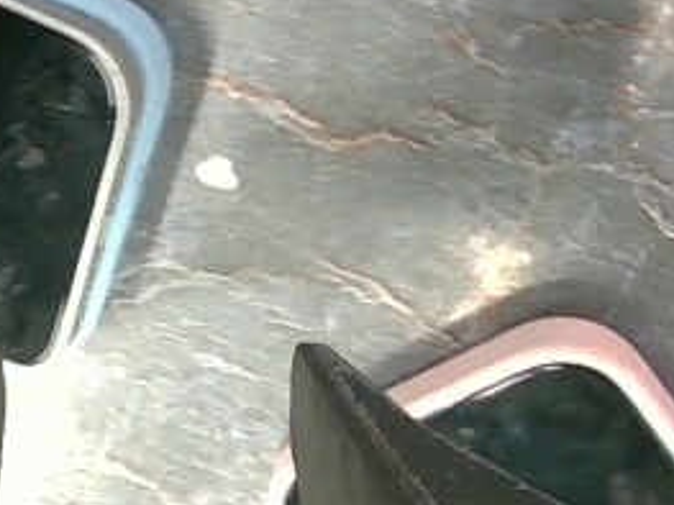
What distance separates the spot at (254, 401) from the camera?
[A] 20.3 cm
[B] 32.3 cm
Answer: A
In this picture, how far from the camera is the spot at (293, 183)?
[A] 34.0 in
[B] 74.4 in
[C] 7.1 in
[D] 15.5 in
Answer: C
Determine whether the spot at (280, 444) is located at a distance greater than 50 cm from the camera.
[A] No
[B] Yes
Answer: A
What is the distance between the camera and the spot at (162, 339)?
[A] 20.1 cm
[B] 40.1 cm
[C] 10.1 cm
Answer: A
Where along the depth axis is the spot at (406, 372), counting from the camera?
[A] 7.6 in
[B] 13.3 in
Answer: A
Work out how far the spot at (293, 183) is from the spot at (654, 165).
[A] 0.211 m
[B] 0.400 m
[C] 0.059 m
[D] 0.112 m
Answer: C
